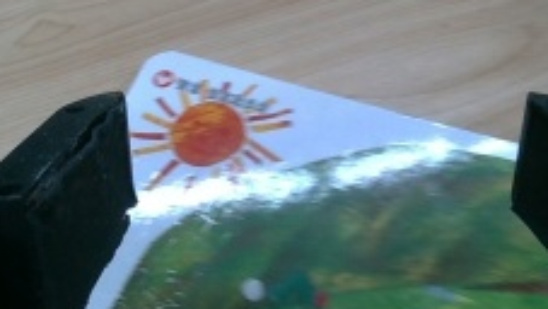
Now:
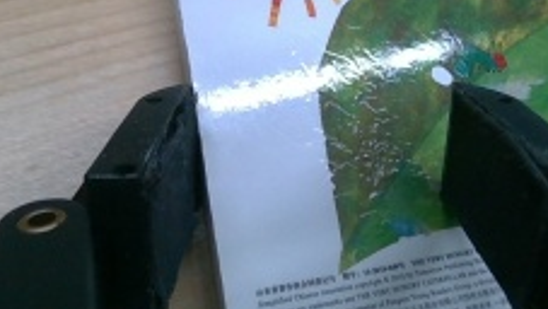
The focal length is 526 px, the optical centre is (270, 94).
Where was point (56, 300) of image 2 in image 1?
on the gripper
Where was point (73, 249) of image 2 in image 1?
on the gripper
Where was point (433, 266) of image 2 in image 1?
out of view
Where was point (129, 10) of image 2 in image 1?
out of view
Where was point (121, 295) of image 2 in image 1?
on the gripper
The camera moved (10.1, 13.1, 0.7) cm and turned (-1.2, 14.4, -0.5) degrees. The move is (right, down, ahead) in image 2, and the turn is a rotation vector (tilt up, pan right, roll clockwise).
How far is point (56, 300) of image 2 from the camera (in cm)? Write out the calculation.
Match in image 1: it moves with the camera, so can't triangulate
Estimated depth ≈ 5.2 cm
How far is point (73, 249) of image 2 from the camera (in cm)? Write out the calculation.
Match in image 1: it moves with the camera, so can't triangulate
Estimated depth ≈ 5.9 cm
